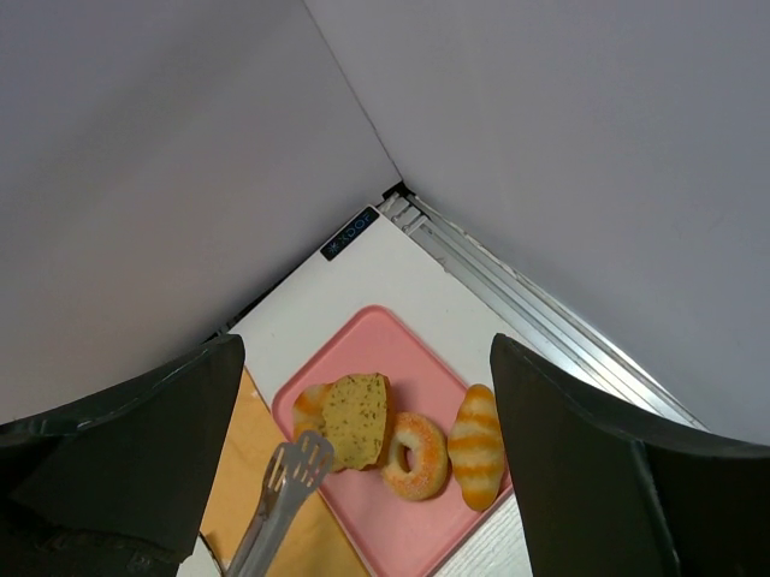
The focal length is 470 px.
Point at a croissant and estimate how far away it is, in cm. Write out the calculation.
Location: (477, 451)
Edge pixels: (466, 394), (486, 507)
Size in pixels = √((486 − 466)² + (507 − 394)²) = 115 px
Actual size ≈ 12.0 cm
Depth = focal length × actual size ÷ size in pixels = 470 × 12.0 ÷ 115 = 49.0 cm
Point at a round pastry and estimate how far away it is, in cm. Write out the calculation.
Location: (418, 481)
Edge pixels: (407, 499), (427, 419)
Size in pixels = √((427 − 407)² + (499 − 419)²) = 82 px
Actual size ≈ 9.0 cm
Depth = focal length × actual size ÷ size in pixels = 470 × 9.0 ÷ 82 = 51.6 cm
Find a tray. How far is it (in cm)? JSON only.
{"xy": [402, 537], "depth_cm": 52.8}
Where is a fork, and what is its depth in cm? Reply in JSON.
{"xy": [297, 468], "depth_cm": 43.2}
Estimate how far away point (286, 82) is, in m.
0.56
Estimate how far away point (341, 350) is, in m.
0.67
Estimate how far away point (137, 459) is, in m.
0.09
